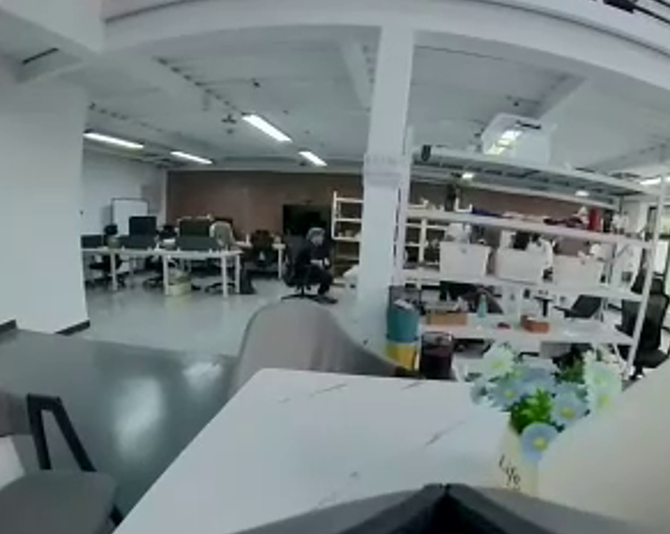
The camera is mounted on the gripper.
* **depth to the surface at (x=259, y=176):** 239.2 inches
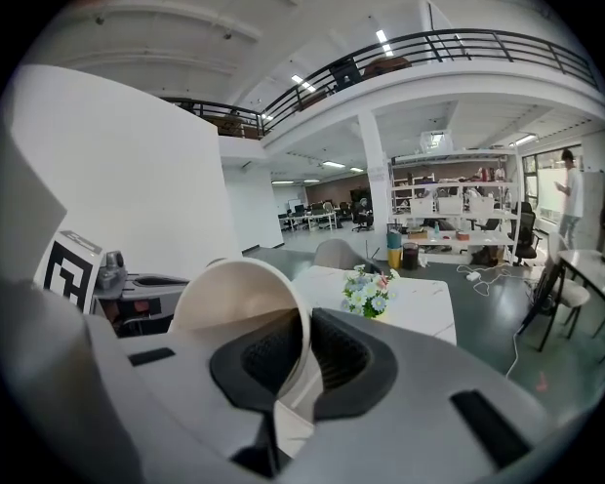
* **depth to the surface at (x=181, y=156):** 34.0 inches
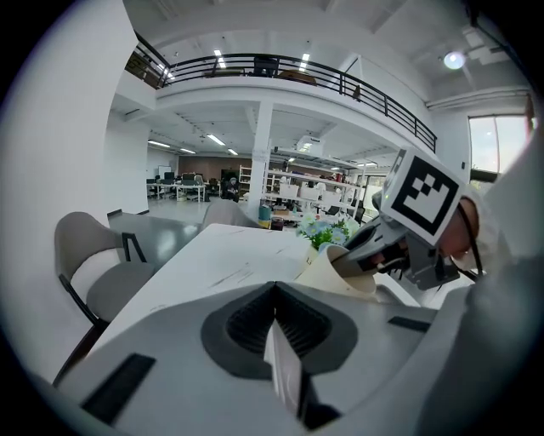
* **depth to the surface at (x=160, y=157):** 176.3 inches
